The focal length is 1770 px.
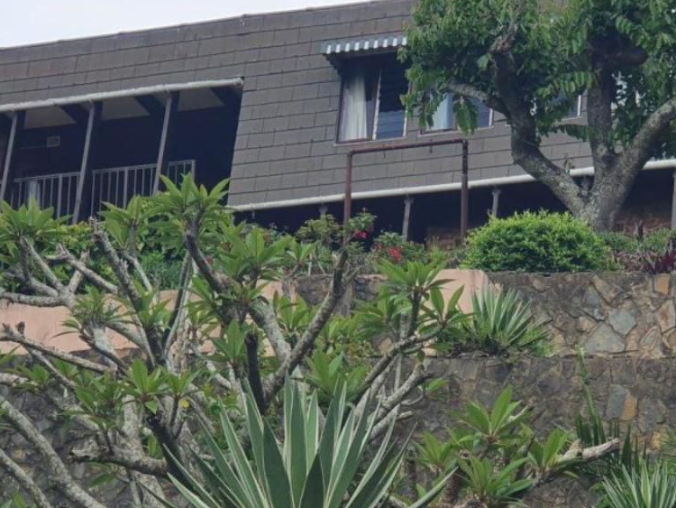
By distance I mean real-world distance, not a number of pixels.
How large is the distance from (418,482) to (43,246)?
11.2 ft

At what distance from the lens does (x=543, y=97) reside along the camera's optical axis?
22.3 meters

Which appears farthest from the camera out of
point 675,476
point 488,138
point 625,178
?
point 488,138

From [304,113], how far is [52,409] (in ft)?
40.0

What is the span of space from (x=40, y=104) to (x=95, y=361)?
1670cm

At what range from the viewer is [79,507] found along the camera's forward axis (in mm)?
8818

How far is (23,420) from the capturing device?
924 cm

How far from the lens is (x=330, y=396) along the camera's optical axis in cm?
885

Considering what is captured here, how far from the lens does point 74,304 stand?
10.3 meters

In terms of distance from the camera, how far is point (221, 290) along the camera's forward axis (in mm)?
9685

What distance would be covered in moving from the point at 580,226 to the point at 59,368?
34.3ft

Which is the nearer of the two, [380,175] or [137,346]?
[137,346]

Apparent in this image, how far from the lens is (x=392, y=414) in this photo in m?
8.99

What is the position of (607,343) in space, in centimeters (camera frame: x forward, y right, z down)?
(1770, 272, 90)

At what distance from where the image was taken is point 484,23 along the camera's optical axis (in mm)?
22417

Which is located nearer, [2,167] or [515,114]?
[515,114]

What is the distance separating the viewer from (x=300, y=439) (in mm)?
7613

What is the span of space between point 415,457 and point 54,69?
2145 cm

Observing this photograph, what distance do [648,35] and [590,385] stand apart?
25.0 ft

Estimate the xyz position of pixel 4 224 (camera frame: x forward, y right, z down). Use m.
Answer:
(10.14, -1.89, -0.17)

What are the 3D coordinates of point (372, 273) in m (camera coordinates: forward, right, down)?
(18.63, 0.37, 0.21)

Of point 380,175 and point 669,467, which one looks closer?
point 669,467

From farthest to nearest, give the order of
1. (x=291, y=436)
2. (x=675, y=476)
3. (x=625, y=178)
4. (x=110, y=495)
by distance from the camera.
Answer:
(x=625, y=178) → (x=110, y=495) → (x=675, y=476) → (x=291, y=436)
